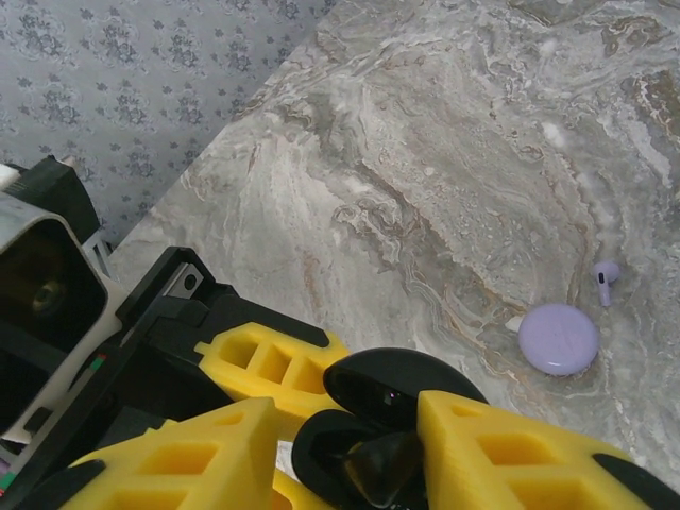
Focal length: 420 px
(1) vector from the fingertips to the lavender earbud, camera axes (x right, y down, z forward), in cm?
Solution: (18.3, -1.7, 19.2)
(2) Give me the signed offset of the lavender disc from the camera along each of the axes x right, y down, z forward, in cm.
Solution: (14.7, 5.6, 27.7)
